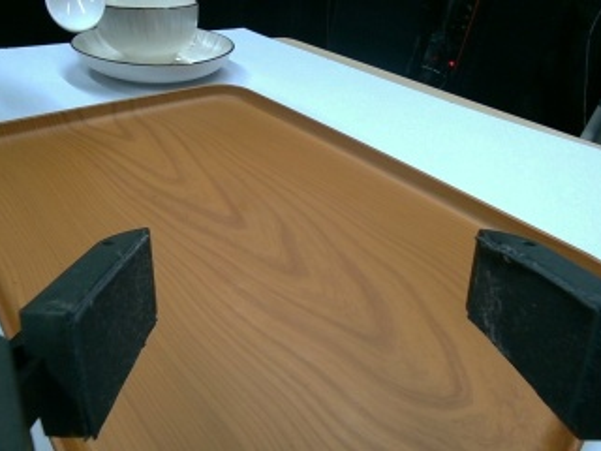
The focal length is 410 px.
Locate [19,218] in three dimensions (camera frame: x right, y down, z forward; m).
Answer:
(-0.163, -0.004, 0.225)

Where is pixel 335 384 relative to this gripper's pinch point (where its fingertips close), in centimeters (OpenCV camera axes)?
(1.2, 5.8, 5.5)

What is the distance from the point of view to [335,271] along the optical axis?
22.2 centimetres

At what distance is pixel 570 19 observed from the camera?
4.551ft

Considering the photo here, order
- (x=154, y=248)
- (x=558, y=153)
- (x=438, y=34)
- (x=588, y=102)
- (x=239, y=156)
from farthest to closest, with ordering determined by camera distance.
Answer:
(x=438, y=34) > (x=588, y=102) > (x=558, y=153) > (x=239, y=156) > (x=154, y=248)

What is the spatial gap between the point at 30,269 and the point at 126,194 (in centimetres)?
7.8

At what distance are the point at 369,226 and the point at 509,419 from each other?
12.8cm

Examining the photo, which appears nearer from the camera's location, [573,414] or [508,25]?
[573,414]

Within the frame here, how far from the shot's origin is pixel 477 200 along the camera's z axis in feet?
0.923

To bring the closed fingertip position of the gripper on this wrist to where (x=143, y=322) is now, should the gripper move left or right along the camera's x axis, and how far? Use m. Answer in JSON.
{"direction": "left", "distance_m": 0.036}

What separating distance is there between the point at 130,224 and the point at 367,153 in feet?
0.617

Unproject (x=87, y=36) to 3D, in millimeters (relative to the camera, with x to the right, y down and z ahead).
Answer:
(-238, -212, 440)

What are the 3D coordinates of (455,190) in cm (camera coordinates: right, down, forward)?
(10.7, -2.4, 28.9)

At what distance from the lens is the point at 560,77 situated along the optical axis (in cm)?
146.4

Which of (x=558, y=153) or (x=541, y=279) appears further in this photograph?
(x=558, y=153)

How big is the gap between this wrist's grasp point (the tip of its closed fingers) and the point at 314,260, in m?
0.116

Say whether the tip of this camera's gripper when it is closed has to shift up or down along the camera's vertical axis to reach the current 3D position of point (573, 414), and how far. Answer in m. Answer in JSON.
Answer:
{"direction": "down", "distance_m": 0.026}

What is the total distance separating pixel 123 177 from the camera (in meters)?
0.273

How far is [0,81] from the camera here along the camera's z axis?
1.282 feet

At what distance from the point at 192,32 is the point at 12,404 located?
474mm

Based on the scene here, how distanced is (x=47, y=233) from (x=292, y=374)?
15.6cm

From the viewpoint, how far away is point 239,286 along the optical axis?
0.671ft

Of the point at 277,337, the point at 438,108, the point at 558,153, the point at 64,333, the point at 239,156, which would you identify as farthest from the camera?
the point at 438,108

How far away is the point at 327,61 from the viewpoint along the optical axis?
578mm

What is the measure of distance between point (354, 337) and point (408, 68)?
1707mm

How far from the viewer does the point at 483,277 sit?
9.5 centimetres

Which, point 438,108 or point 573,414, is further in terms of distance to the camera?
point 438,108
